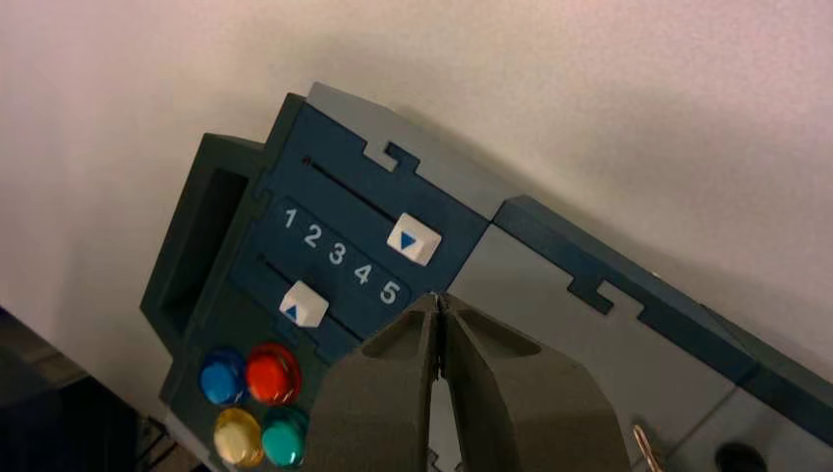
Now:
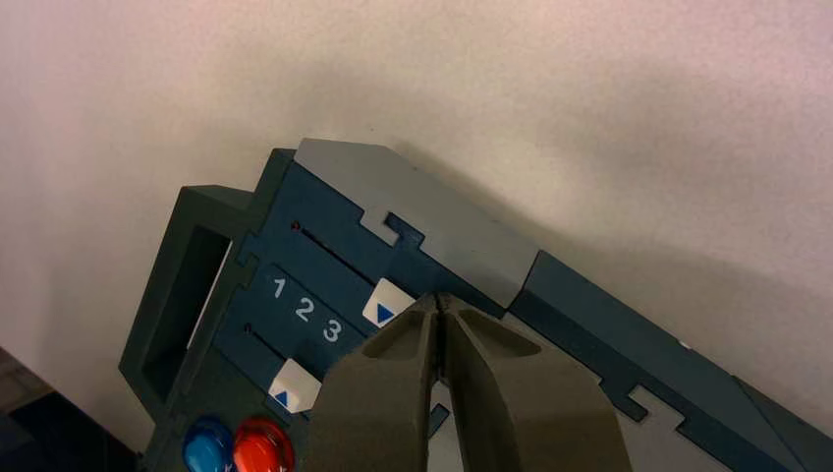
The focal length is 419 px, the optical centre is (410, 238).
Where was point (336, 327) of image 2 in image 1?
[341, 250]
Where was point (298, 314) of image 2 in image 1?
[306, 240]
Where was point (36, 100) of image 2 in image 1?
[64, 82]
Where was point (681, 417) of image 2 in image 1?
[641, 306]
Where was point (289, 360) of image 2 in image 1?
[297, 282]
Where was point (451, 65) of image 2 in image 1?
[446, 34]
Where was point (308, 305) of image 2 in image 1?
[316, 231]
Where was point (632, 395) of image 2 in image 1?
[599, 291]
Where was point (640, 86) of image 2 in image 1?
[615, 46]
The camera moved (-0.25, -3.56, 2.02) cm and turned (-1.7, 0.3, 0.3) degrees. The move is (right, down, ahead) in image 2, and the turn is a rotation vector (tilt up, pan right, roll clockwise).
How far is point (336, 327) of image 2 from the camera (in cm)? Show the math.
Match in image 1: (341, 250)
Lens distortion: small
Corrected for the turn = (341, 250) rotated by (1.7, -0.3, -0.3) degrees = (339, 238)
Parallax in y = 238 − 327 = -89 px
Pixels from centre = 238 − 238 = 0 px
Depth = (focal length × move down − pixels from centre × move ahead) / parallax = (419 × (-3.56) − 0 × 2.02) / (-89) = (-1491.64 − 0) / (-89) = -1491.64 / (-89) = 16.8 cm
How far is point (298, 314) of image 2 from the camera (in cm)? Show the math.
Match in image 1: (306, 240)
Lens distortion: small
Corrected for the turn = (306, 240) rotated by (1.7, -0.3, -0.3) degrees = (304, 228)
Parallax in y = 228 − 314 = -86 px
Pixels from centre = 228 − 238 = -10 px
Depth = (focal length × move down − pixels from centre × move ahead) / parallax = (419 × (-3.56) − (-10) × 2.02) / (-86) = (-1491.64 − (-20.2)) / (-86) = -1471.44 / (-86) = 17.1 cm
